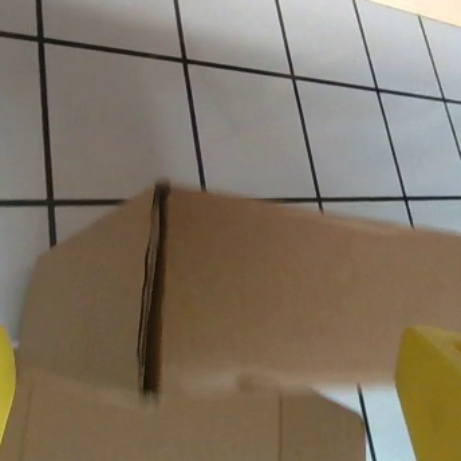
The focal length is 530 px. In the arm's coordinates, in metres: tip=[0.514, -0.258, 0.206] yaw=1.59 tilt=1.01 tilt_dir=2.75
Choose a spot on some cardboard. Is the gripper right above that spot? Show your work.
Cardboard: at (190, 292)
Where the gripper would land: (118, 361)
Offset right in the image ~ 0.013 m
Offset up in the image ~ 0.016 m
Image right, in the arm's axes = (cos(yaw), sin(yaw)) = (cos(1.59), sin(1.59)) = (-0.019, 1.000)
Image up, in the arm's axes = (-sin(yaw), cos(yaw)) = (-1.000, -0.019)
Move = offset right * image right + offset up * image up = 0.013 * (-0.019, 1.000) + 0.016 * (-1.000, -0.019) = (-0.016, 0.013) m
Goal = tip + move = (0.514, -0.258) + (-0.016, 0.013) = (0.498, -0.245) m
Length of the move = sqrt((-0.016)**2 + 0.013**2) = 0.021 m
Lined up (within 0.02 m)? 0.021 >= 0.02, so no
